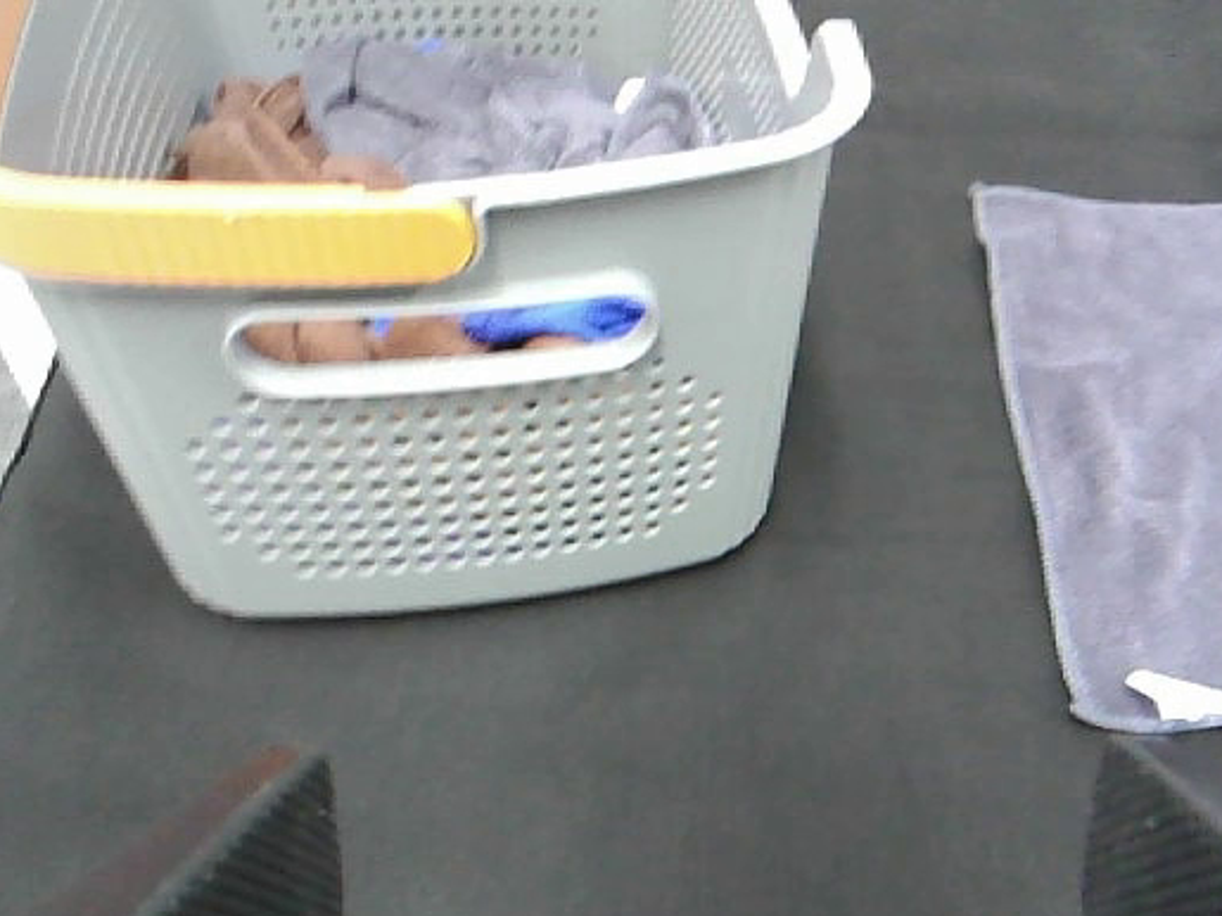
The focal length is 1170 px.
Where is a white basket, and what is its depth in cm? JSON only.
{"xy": [418, 485], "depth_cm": 38.4}
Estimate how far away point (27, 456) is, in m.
0.49
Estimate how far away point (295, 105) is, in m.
0.54
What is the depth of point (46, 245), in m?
0.29
